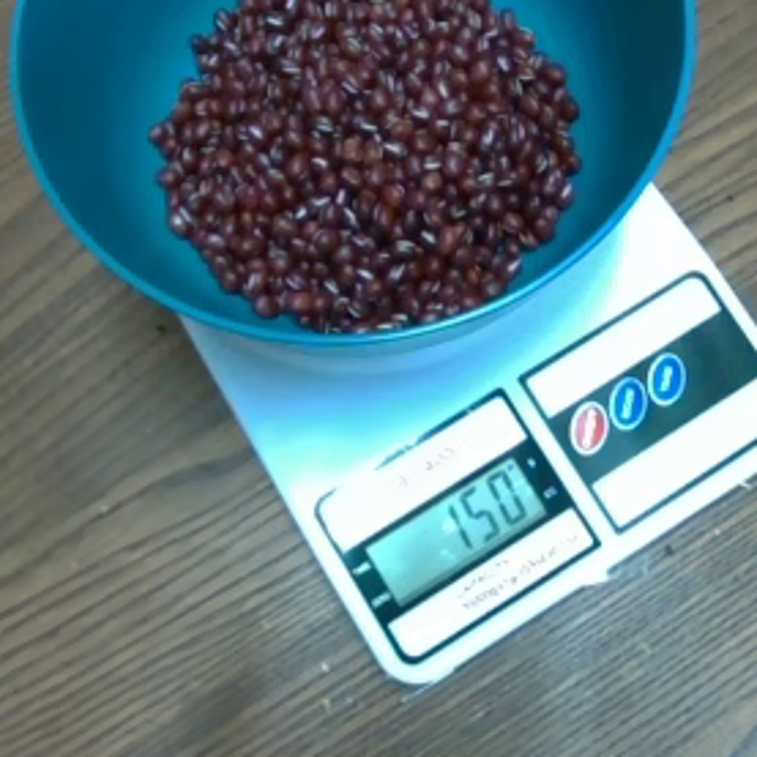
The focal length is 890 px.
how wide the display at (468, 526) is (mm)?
The display at (468, 526) measures 21 millimetres across.
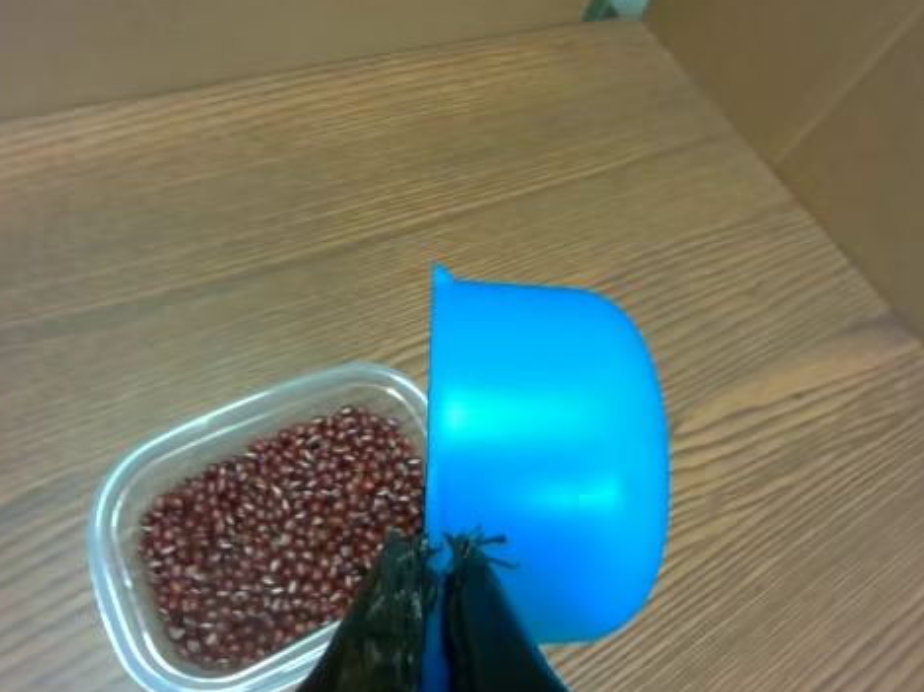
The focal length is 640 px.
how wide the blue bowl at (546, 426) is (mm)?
The blue bowl at (546, 426) measures 39 millimetres across.
